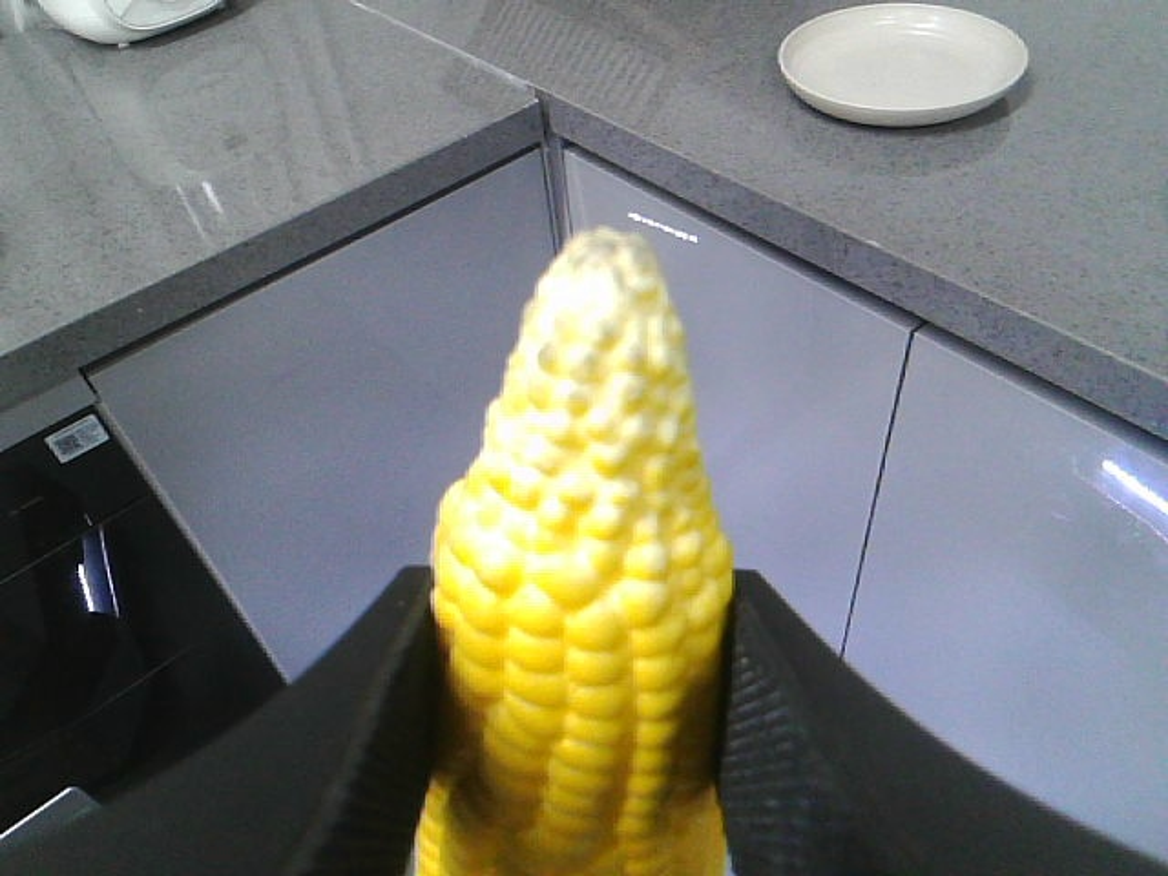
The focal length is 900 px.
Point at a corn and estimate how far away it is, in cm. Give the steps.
Pixel: (581, 552)
Edges: (434, 551), (731, 557)
Apparent size = sqrt((731 - 434)^2 + (557 - 551)^2) = 297 px
Actual size ≈ 3.5 cm
Distance from the camera = focal length * actual size / apparent size = 900 * 3.5 / 297 = 10.6 cm
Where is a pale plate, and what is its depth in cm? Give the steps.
Pixel: (898, 64)
Edges: (780, 64), (1026, 64)
Apparent size = 1026 - 780 = 246 px
Actual size ≈ 19.7 cm
Distance from the camera = focal length * actual size / apparent size = 900 * 19.7 / 246 = 72.1 cm
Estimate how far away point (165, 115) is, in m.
0.890
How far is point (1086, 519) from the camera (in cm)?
62.9
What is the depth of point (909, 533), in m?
0.786
